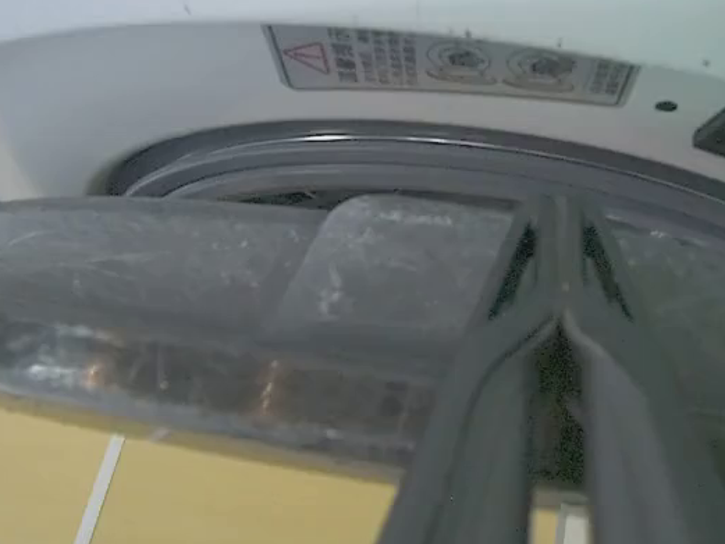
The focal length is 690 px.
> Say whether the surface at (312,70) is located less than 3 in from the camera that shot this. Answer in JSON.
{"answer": false}
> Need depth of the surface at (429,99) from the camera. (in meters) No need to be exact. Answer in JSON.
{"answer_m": 0.16}
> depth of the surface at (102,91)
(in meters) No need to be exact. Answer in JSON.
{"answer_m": 0.19}
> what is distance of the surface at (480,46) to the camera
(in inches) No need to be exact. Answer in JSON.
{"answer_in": 5}
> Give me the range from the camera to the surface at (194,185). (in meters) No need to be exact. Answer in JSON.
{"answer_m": 0.22}
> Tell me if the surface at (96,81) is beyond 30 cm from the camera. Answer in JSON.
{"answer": false}
